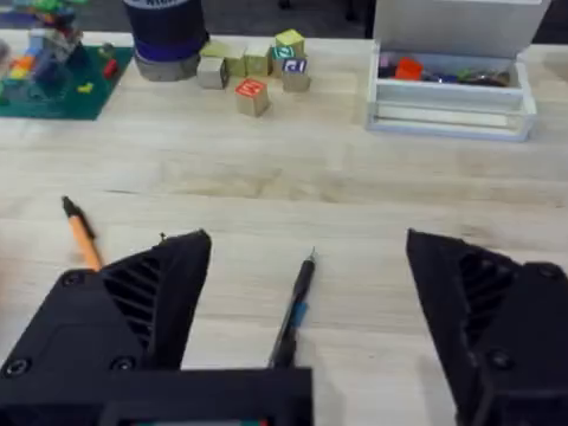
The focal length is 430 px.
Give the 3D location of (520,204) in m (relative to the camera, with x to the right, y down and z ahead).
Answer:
(0.240, -0.009, 0.428)

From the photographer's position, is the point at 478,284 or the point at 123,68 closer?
the point at 478,284

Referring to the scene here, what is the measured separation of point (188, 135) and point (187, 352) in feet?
0.861

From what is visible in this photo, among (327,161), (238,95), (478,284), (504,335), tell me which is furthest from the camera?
(238,95)

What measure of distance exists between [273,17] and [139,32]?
2046 millimetres

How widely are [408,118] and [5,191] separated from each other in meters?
0.456

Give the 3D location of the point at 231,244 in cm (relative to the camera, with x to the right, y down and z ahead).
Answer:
(-5.0, 3.0, 42.1)

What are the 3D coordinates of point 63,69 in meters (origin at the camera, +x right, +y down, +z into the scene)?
(-0.290, -0.190, 0.583)

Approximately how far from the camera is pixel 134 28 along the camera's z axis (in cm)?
55.4

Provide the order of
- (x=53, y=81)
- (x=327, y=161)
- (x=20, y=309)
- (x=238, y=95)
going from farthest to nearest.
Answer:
(x=53, y=81), (x=238, y=95), (x=327, y=161), (x=20, y=309)

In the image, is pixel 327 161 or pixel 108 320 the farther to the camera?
pixel 327 161

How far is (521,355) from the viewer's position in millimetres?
104

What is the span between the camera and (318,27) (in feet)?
7.540

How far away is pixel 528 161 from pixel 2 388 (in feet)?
1.642

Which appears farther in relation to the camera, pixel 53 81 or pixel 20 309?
pixel 53 81

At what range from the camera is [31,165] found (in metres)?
0.504

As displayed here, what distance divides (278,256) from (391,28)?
306 millimetres

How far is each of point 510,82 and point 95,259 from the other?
503mm

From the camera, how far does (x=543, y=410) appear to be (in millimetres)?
97

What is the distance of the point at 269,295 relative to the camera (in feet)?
1.267

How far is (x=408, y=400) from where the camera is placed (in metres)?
0.326

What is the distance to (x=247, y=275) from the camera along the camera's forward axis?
40.0 centimetres

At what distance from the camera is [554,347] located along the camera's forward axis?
105 mm
